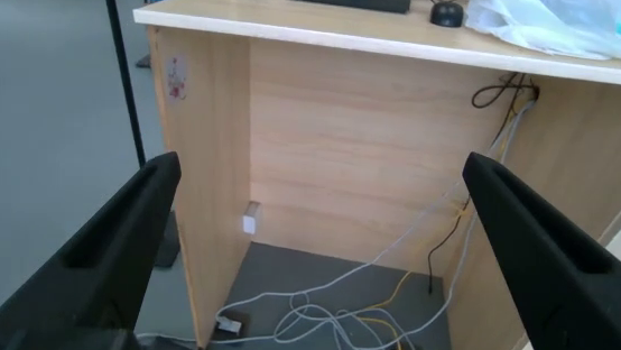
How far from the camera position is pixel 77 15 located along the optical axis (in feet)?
10.186

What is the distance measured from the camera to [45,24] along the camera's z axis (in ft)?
9.673

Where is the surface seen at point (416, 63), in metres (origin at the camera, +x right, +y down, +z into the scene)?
(0.261, -0.276, 0.917)

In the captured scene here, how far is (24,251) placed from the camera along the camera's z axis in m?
1.335

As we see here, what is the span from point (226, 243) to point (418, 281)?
67.7cm

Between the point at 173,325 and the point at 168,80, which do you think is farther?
the point at 173,325

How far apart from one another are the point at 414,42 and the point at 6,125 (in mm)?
2317

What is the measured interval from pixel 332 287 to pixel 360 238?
197 mm

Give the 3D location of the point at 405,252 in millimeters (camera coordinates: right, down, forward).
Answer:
(334, 278, 1305)

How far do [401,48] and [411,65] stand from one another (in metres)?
0.459

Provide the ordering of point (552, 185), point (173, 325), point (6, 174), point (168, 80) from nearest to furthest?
point (168, 80), point (552, 185), point (173, 325), point (6, 174)

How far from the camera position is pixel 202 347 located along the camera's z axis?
1.052 meters

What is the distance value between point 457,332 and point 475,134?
601mm

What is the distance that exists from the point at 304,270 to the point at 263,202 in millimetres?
282

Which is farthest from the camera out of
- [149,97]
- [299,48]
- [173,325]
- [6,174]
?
[149,97]

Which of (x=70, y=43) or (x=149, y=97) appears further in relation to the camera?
(x=70, y=43)

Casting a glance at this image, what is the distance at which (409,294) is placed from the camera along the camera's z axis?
4.108ft

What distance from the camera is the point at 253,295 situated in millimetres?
1218

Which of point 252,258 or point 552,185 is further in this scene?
point 252,258

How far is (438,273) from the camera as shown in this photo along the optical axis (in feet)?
4.358

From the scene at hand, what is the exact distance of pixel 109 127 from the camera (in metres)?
1.925

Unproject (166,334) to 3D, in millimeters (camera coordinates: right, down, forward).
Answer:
(-435, 482, 1077)

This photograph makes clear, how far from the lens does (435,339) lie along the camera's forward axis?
115.4cm
